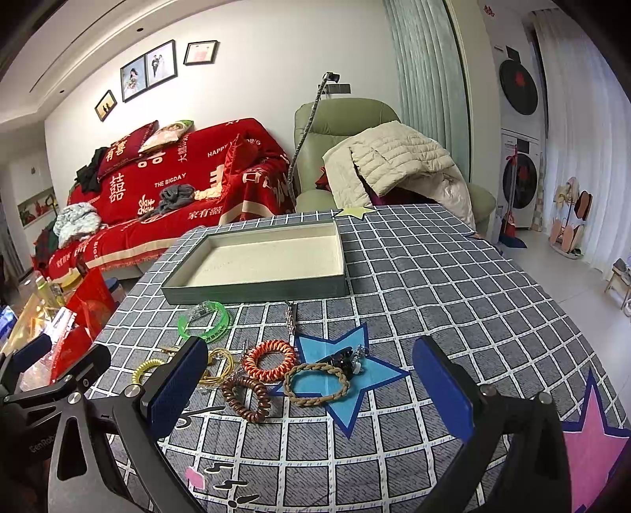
The camera is separated from pixel (393,292) by 0.321 m.
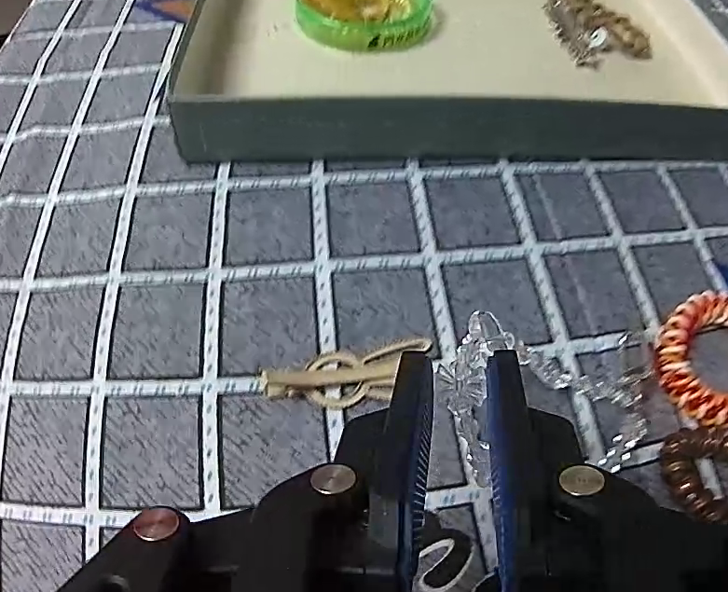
The camera is separated from pixel (136,98) by 0.254 m.
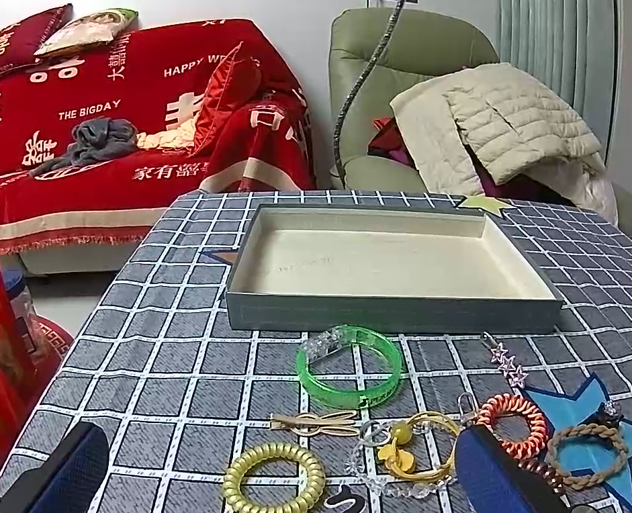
The camera is separated from pixel (83,481) by 0.077 m.
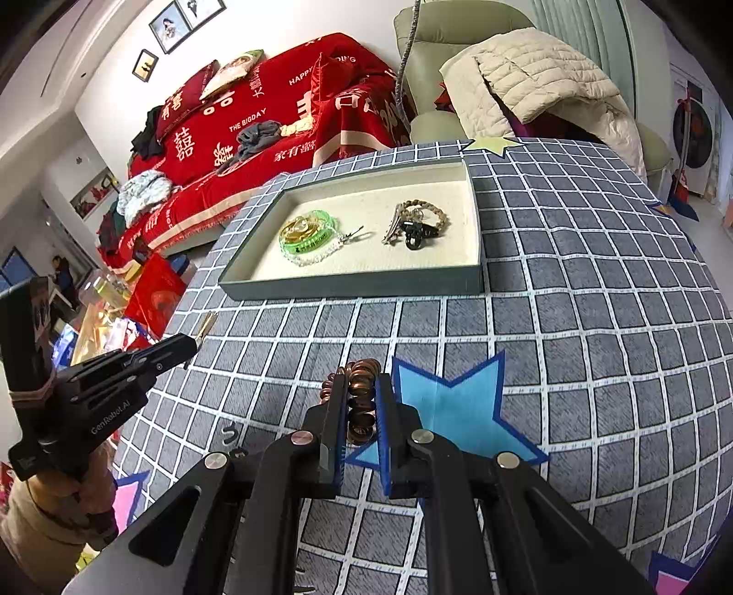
The camera is separated from pixel (537,354) by 0.178 m.
